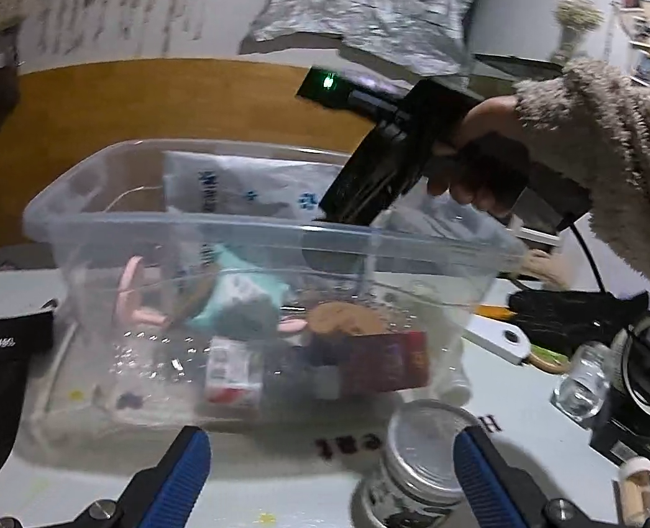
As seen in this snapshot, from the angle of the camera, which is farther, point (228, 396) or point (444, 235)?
point (444, 235)

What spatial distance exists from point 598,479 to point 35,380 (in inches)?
25.61

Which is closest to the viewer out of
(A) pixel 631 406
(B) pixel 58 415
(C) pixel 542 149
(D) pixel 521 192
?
(C) pixel 542 149

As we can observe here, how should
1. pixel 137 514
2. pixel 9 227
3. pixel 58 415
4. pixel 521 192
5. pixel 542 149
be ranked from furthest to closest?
pixel 9 227 → pixel 58 415 → pixel 521 192 → pixel 542 149 → pixel 137 514

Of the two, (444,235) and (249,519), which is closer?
(249,519)

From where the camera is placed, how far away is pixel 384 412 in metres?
0.360

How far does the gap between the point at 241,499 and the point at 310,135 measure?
1019 mm

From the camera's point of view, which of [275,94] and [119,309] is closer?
[119,309]

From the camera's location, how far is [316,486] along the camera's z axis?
0.279m

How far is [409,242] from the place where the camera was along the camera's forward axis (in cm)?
23.4

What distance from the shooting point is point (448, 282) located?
27.8 cm

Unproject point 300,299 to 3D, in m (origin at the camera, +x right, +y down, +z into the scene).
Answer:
(-0.017, 0.025, 0.263)

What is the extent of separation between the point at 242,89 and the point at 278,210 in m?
0.722

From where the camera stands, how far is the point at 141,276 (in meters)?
0.226

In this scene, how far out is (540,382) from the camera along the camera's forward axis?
0.460 meters

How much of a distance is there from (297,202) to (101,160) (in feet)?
0.738

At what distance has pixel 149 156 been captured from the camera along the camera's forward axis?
0.395m

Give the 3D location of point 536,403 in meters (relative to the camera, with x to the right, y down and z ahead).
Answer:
(0.280, 0.172, 0.420)

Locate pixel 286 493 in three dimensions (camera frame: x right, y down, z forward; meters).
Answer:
(-0.033, 0.184, 0.268)

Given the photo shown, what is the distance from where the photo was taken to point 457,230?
0.377 meters

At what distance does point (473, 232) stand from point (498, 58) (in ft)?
2.210

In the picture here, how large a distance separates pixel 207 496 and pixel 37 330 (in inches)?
9.94

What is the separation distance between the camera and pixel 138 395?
11.42 inches
